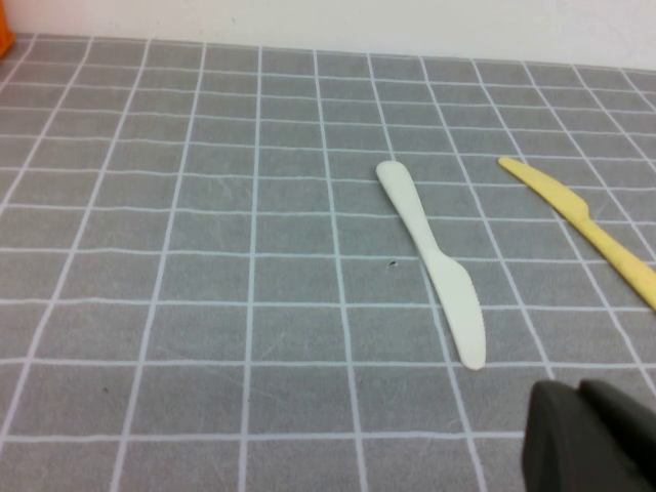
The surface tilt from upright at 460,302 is 87 degrees.
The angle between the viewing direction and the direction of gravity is 49 degrees.
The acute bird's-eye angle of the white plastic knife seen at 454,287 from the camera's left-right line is 77 degrees.
